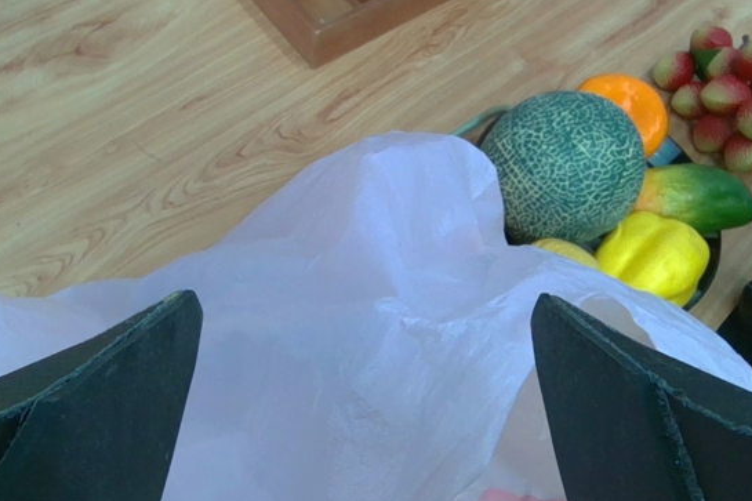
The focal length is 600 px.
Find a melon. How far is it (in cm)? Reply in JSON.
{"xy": [562, 144], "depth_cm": 40.0}
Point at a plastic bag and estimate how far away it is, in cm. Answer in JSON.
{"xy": [366, 454], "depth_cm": 16.0}
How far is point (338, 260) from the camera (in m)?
0.242
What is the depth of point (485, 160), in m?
0.375
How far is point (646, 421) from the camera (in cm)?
8.8
